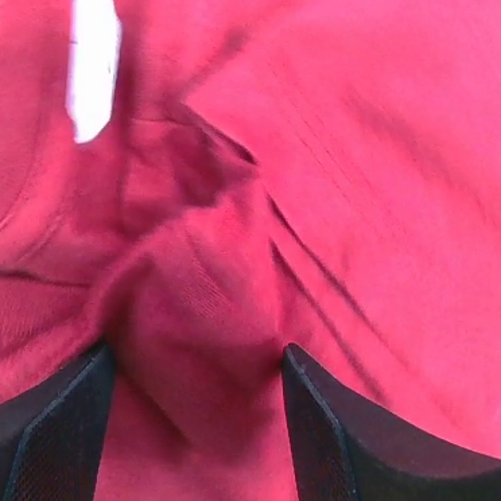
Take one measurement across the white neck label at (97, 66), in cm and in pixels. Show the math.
Physical size ≈ 1.1 cm
Opposite edges: (70, 65), (116, 67)
Size in pixels = √((116 − 70)² + (67 − 65)²) = 46 px
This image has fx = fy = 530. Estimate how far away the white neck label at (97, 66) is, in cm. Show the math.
Distance from the camera = focal length × physical size ÷ size in pixels = 530 × 1.1 ÷ 46 = 12.7 cm
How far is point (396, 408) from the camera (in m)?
0.159
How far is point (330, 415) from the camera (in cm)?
9.2
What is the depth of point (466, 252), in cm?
15.2
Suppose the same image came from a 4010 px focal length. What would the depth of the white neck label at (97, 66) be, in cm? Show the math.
Distance from the camera = focal length × physical size ÷ size in pixels = 4010 × 1.1 ÷ 46 = 95.9 cm
